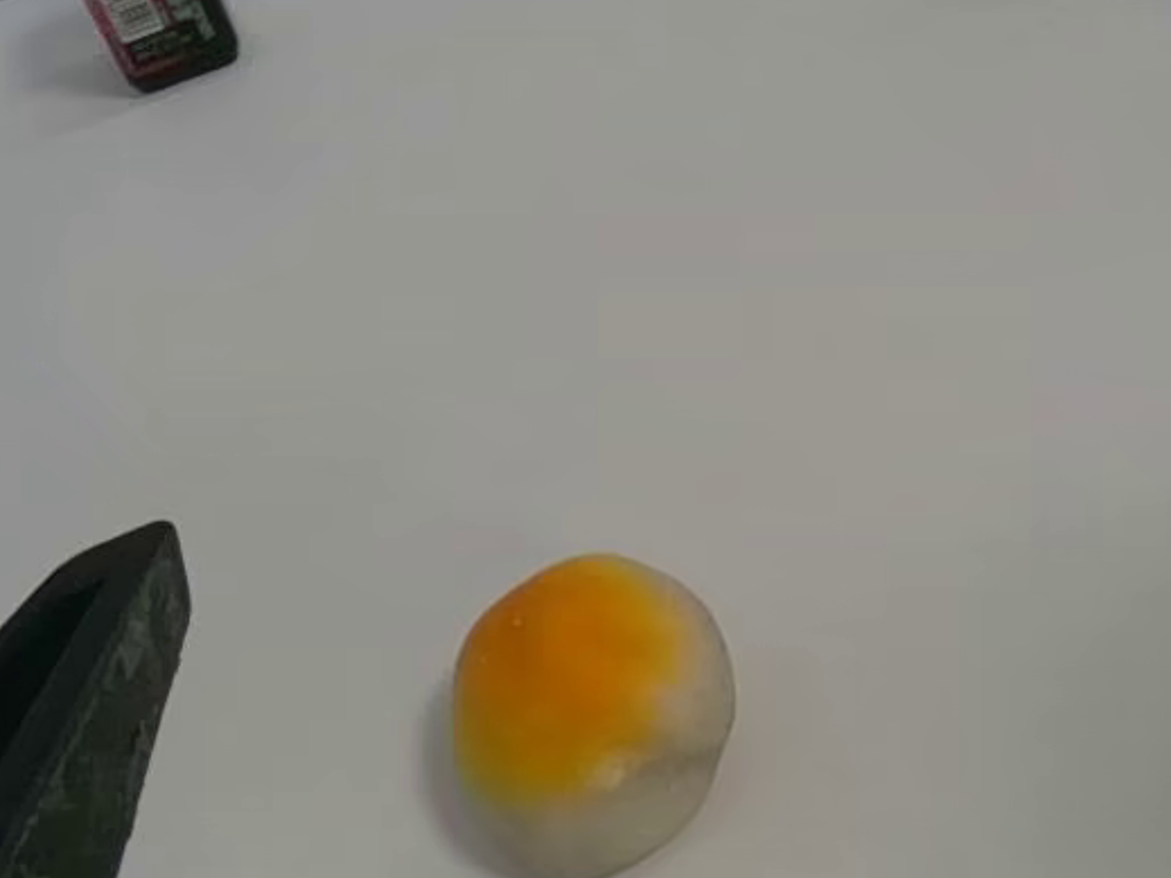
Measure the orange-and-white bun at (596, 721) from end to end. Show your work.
True span ≈ 5.8 cm
Edge pixels: (526, 581), (659, 845)
Apparent span = √((659 − 526)² + (845 − 581)²) = 296 px
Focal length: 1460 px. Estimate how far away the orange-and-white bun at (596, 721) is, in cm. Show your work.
Depth = focal length × true span ÷ apparent span = 1460 × 5.8 ÷ 296 = 28.6 cm
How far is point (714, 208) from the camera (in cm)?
40.7
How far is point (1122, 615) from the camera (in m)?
0.302
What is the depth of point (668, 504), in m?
0.346
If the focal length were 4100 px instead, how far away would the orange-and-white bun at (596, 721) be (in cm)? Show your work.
Depth = focal length × true span ÷ apparent span = 4100 × 5.8 ÷ 296 = 80.3 cm
